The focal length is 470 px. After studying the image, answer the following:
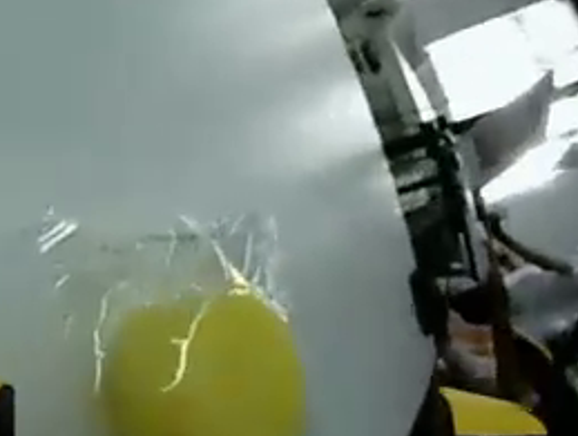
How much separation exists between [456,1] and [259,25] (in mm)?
4084

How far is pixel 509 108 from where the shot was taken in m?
0.767

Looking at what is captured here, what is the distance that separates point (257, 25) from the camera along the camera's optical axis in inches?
15.77

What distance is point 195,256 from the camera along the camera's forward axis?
0.223m

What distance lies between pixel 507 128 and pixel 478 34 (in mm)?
3455

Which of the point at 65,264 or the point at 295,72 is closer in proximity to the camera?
the point at 65,264

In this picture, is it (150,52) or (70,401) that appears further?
(150,52)

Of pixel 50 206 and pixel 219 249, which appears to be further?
pixel 219 249

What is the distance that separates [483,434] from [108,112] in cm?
18.2

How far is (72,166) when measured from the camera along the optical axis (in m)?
0.163

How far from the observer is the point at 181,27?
0.888 feet

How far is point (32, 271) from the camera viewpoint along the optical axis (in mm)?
136

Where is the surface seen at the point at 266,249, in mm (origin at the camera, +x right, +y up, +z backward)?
(-14, -20, -294)

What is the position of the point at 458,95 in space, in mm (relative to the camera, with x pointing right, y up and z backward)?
(1487, 1011, -3801)

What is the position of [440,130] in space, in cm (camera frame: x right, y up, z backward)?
(27.8, 15.0, -81.6)

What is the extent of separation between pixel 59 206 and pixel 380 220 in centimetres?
49.2

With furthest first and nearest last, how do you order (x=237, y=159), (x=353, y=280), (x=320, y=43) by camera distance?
(x=320, y=43) → (x=353, y=280) → (x=237, y=159)

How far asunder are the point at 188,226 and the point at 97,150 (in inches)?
2.48

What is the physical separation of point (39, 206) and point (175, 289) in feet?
0.247

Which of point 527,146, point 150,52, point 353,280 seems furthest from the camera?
point 527,146

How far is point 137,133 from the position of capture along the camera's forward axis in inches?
8.10

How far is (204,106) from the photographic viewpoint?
0.882ft

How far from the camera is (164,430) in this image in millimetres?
140
